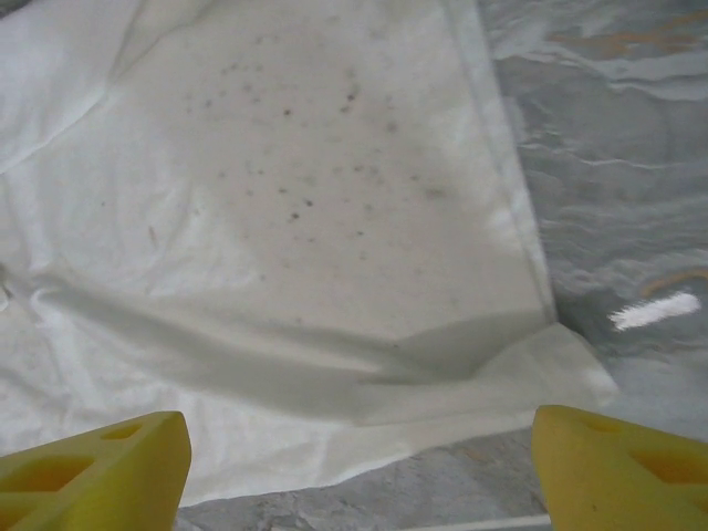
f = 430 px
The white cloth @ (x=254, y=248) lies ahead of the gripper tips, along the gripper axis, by 0.16 m.
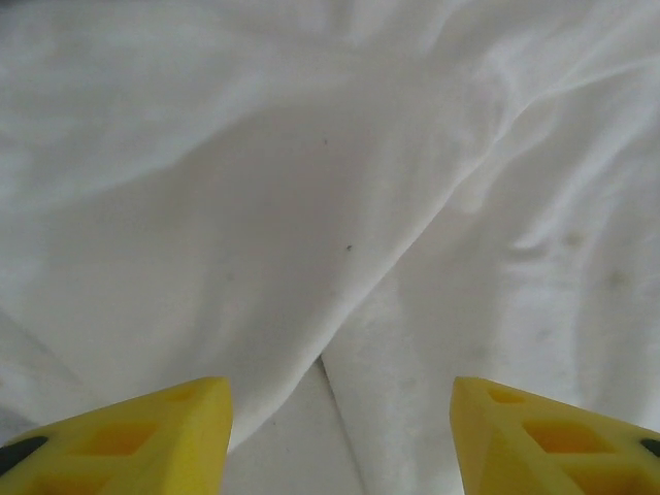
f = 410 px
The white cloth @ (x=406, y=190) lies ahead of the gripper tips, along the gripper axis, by 0.08 m.
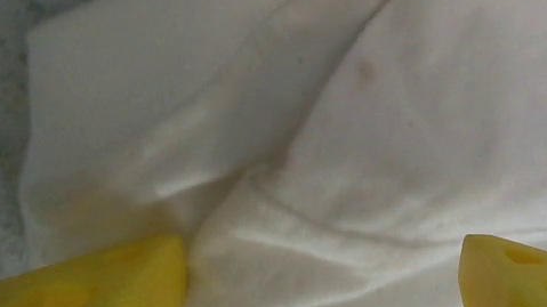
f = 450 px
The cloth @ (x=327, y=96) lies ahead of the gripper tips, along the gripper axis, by 0.03 m.
